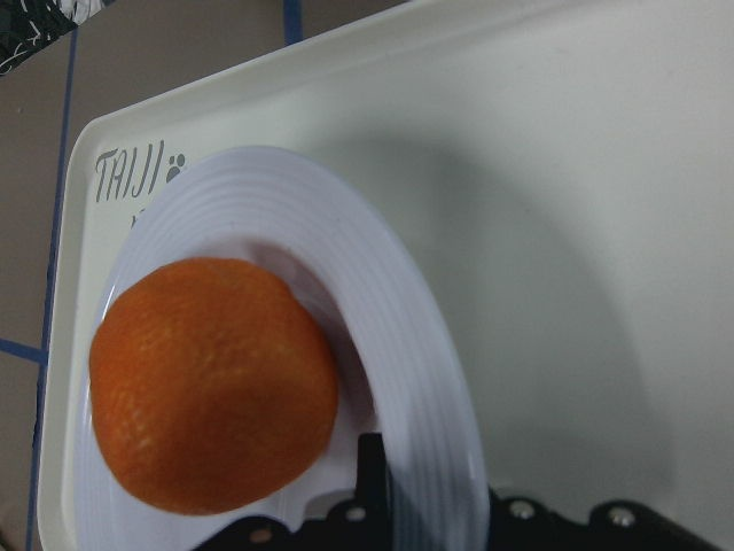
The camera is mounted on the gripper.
Aiming the tool tip at the round plate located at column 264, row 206 without moving forward requires 4.3 cm left and 7.9 cm up.
